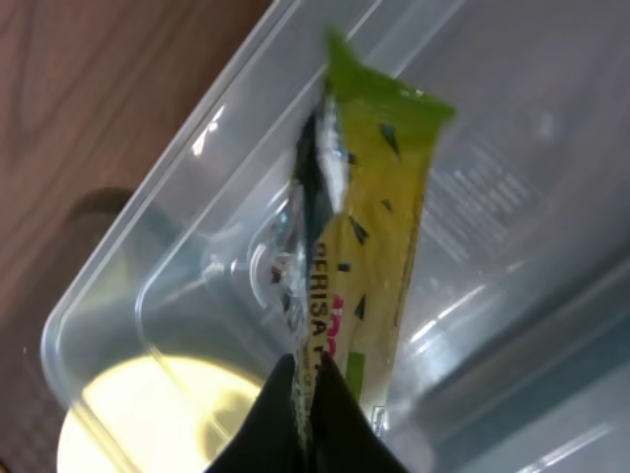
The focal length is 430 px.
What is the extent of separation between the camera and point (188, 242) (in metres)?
0.221

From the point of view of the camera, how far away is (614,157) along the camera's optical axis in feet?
0.542

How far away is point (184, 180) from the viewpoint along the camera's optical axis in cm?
22.0

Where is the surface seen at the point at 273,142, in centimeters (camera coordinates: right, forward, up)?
(-2.0, 20.3, 4.5)

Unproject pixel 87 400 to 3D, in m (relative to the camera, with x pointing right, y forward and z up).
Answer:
(-0.137, 0.249, -0.098)

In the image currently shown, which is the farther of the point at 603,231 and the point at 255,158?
the point at 255,158

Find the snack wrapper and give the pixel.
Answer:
(378, 224)

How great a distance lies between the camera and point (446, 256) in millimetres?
188

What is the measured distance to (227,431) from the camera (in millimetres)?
233

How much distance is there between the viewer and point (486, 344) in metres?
0.189

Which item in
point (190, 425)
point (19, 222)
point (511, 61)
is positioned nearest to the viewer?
point (511, 61)

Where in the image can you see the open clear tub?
[97,289]

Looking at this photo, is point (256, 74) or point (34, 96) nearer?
point (256, 74)

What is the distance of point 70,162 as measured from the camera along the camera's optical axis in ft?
0.797

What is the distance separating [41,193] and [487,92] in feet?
0.829

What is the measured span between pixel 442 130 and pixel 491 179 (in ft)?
0.093

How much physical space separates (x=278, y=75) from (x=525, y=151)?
0.112 metres

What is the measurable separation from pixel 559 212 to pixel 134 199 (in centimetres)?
20.5

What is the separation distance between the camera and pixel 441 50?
176 millimetres
